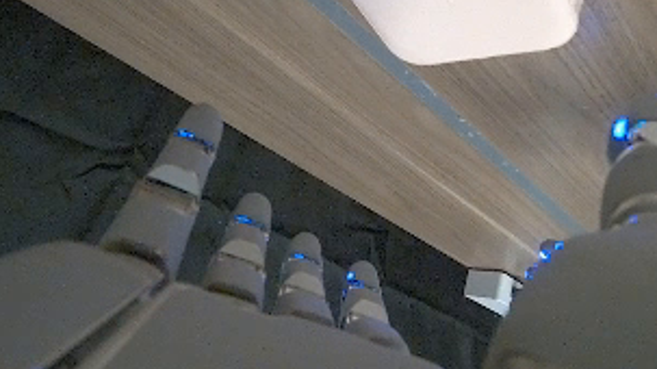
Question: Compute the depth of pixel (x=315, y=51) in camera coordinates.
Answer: ~368 millimetres

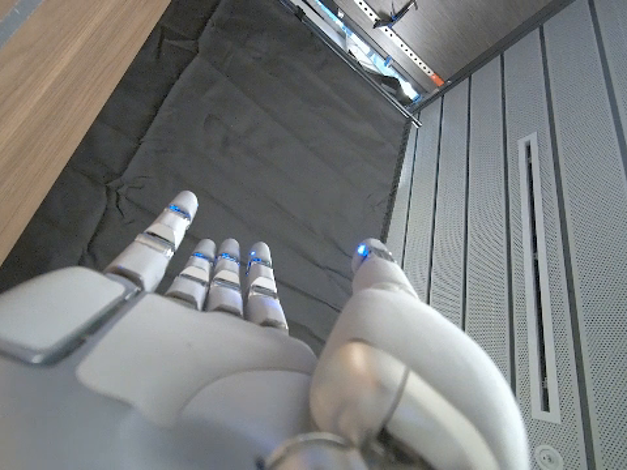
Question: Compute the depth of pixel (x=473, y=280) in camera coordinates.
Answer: ~1500 millimetres

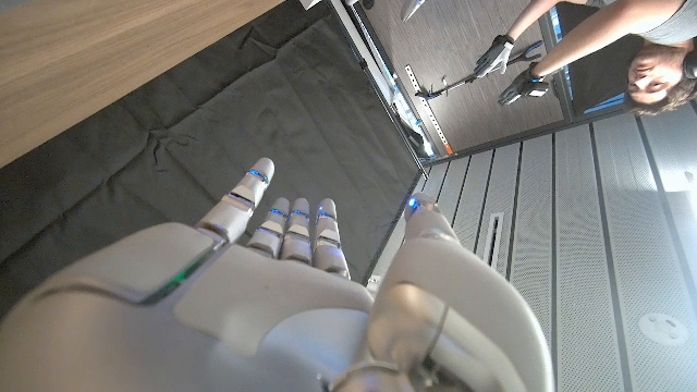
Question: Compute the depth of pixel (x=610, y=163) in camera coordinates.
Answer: ~1412 millimetres

